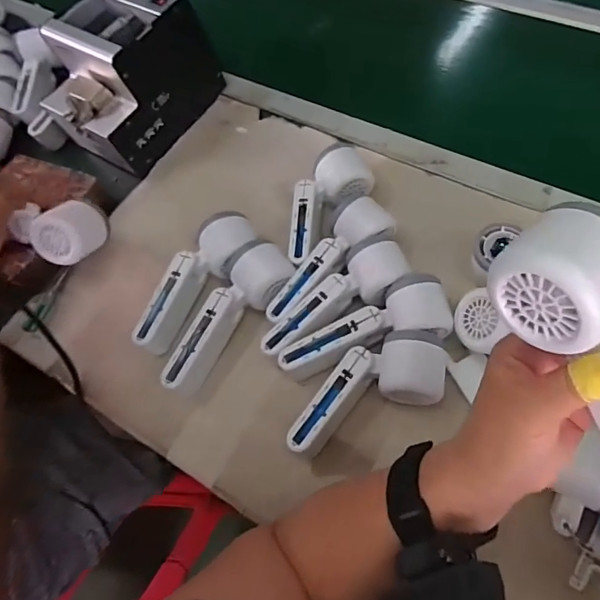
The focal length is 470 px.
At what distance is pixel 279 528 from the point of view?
14.27 inches

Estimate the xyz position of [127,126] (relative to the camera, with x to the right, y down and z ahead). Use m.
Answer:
(-0.195, -0.209, 0.562)

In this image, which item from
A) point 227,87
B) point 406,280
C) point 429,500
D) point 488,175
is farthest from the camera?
point 227,87

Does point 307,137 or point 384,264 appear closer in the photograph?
point 384,264

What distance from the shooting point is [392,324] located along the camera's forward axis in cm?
44.3

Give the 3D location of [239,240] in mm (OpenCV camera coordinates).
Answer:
(-60, -69, 517)

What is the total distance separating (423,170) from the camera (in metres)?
0.53

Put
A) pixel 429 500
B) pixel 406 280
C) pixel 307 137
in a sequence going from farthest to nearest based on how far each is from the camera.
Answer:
pixel 307 137, pixel 406 280, pixel 429 500

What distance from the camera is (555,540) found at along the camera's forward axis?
0.36 meters

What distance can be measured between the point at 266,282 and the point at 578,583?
1.157 feet

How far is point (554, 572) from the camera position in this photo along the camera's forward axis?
0.36 m

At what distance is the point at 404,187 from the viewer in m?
0.52

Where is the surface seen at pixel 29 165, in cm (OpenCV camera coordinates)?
(-31.7, -16.8, 60.1)

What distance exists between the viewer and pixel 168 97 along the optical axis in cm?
57.7

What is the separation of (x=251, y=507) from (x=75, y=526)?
0.992ft

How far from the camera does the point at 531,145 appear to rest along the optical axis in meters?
0.58

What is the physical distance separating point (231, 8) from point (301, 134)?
418 mm

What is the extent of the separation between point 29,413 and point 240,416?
282mm

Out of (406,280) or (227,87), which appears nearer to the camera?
(406,280)

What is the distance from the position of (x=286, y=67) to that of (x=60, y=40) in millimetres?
398

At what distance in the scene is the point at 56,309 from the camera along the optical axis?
55.8 centimetres

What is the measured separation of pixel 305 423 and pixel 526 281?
26.3cm

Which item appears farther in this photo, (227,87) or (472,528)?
(227,87)
